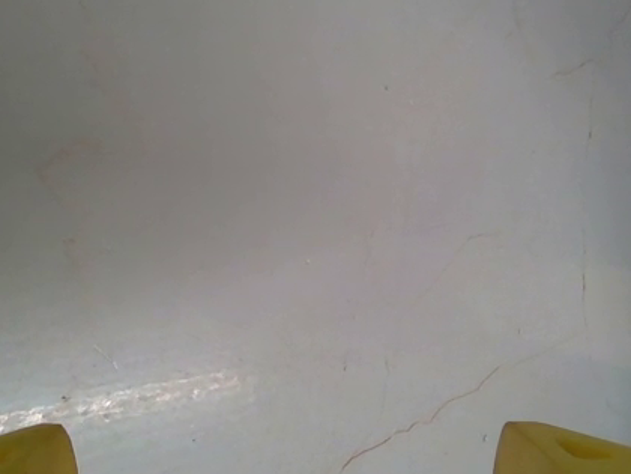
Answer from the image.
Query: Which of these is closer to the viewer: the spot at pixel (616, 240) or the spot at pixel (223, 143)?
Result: The spot at pixel (223, 143)
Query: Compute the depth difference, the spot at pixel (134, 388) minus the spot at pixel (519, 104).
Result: Approximately -10.0 cm
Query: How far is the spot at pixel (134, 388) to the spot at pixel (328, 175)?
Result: Approximately 8.6 cm
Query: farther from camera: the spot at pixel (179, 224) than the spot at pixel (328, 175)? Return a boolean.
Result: False
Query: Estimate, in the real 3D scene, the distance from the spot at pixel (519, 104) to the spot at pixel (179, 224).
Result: Approximately 16.4 cm
